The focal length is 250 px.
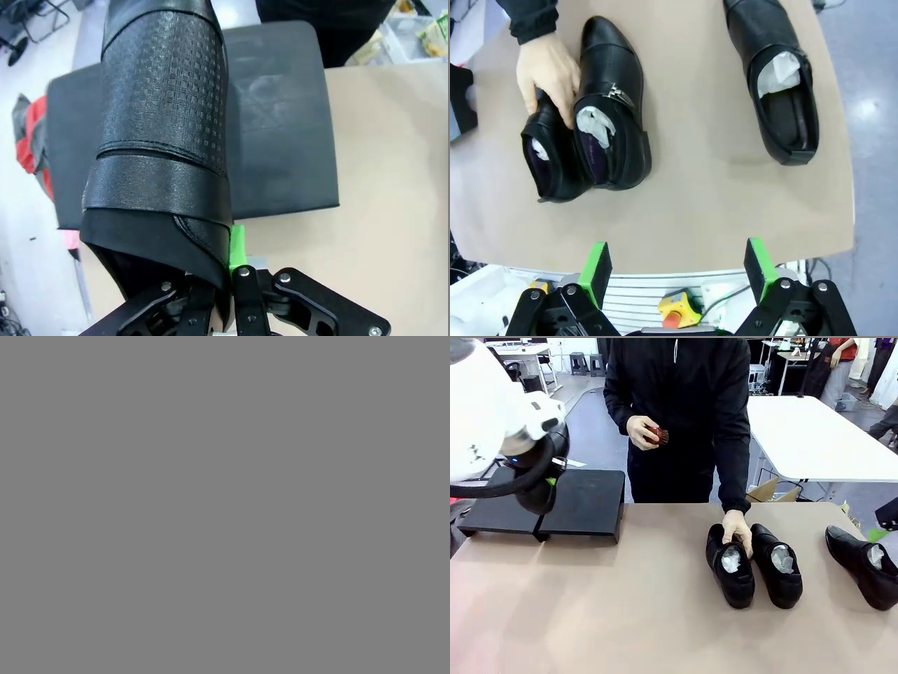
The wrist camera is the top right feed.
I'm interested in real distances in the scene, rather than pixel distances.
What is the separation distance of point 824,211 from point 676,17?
35.9cm

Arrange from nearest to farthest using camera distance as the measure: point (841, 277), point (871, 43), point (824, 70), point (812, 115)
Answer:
point (812, 115) → point (824, 70) → point (871, 43) → point (841, 277)

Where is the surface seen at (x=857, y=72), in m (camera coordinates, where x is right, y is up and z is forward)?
(0.899, 0.491, 0.945)

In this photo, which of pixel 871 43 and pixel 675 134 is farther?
pixel 871 43

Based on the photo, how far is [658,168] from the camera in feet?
1.266

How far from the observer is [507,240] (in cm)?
54.9

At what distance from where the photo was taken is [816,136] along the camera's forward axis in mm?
240

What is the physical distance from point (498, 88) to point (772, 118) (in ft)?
1.842

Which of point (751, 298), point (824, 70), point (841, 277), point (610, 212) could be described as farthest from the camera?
point (841, 277)

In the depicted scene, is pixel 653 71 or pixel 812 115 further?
pixel 653 71

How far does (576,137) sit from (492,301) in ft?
2.500

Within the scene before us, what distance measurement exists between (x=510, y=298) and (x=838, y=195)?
3.224 feet

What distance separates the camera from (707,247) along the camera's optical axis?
38.9 cm

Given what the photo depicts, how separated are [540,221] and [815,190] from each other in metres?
0.520

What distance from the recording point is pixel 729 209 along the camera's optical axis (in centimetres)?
36.6

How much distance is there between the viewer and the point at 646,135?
1.213 feet

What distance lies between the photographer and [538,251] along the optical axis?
1.685ft

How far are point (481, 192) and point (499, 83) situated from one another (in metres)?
0.299

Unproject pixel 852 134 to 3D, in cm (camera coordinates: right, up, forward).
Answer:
(86.7, 18.6, 101.8)

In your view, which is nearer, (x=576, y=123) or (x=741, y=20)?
(x=741, y=20)

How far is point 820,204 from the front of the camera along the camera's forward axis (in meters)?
0.325

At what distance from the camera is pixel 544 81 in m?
0.312

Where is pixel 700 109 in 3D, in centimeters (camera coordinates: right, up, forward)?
(3.7, 8.9, 35.0)
